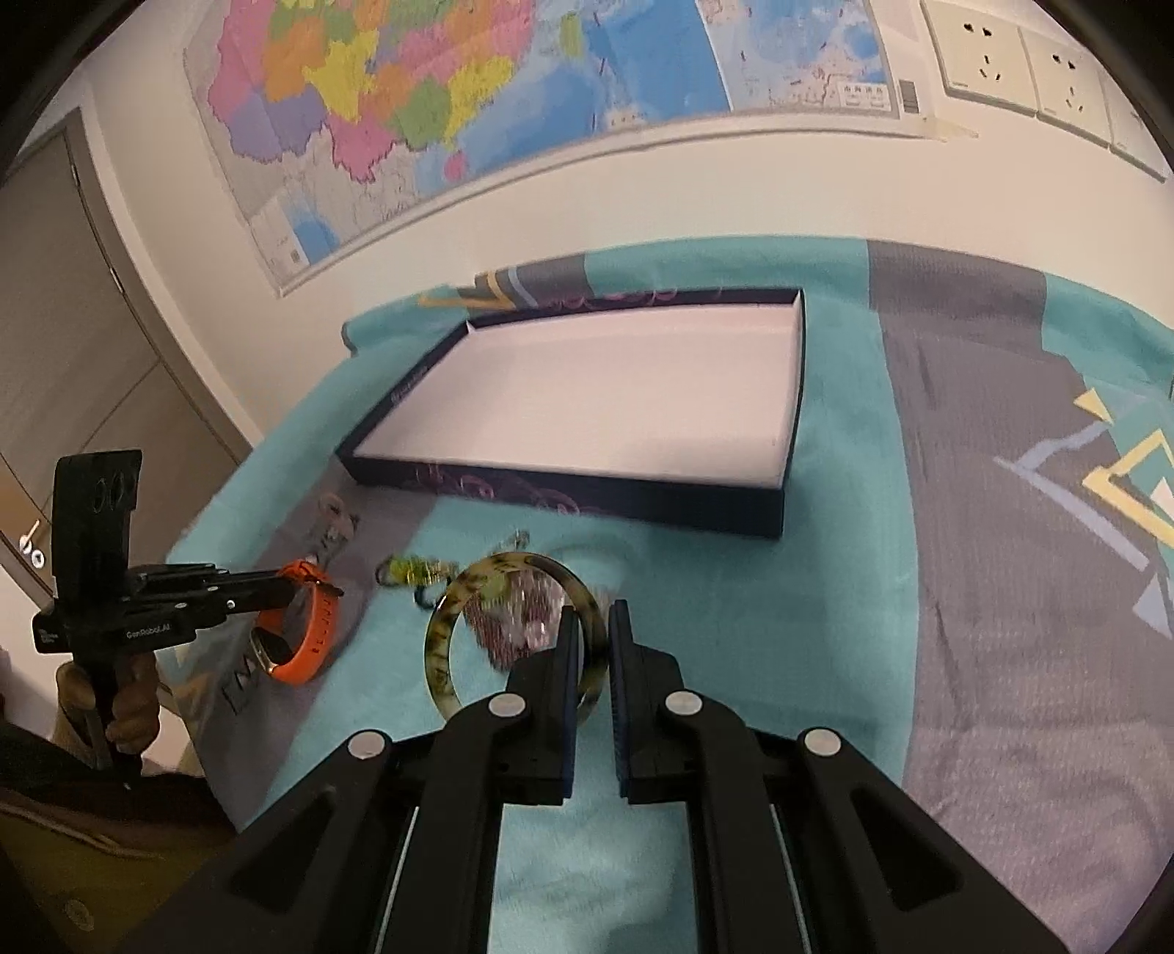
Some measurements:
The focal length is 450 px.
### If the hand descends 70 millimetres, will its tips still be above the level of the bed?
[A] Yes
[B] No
[B] No

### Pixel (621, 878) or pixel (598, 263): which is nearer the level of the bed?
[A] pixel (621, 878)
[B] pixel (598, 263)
[A] pixel (621, 878)

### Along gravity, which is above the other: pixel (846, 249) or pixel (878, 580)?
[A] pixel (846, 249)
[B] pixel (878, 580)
[A] pixel (846, 249)

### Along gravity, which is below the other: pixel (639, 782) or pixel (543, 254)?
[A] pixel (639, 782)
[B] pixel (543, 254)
[B] pixel (543, 254)

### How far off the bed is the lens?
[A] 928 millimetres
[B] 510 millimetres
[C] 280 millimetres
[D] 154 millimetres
[D] 154 millimetres

